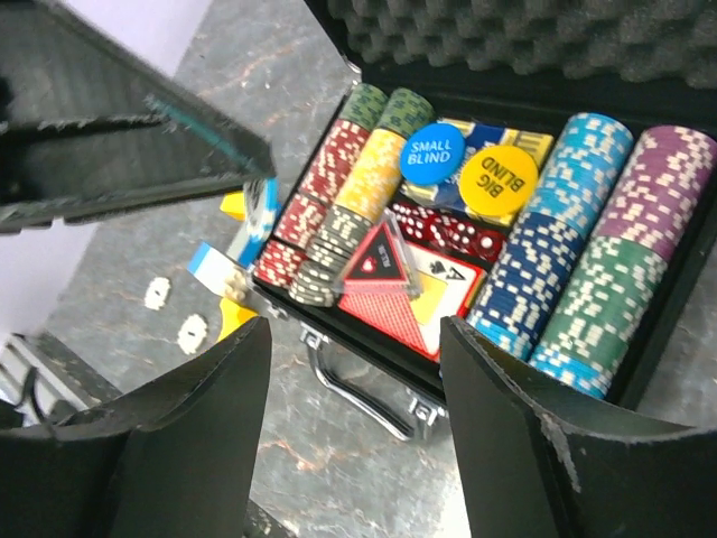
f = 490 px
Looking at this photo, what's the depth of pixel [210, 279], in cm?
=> 44.2 cm
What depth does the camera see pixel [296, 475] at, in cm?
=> 35.8 cm
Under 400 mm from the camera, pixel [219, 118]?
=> Yes
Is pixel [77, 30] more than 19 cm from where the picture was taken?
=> No
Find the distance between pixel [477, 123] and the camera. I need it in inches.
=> 13.6 in
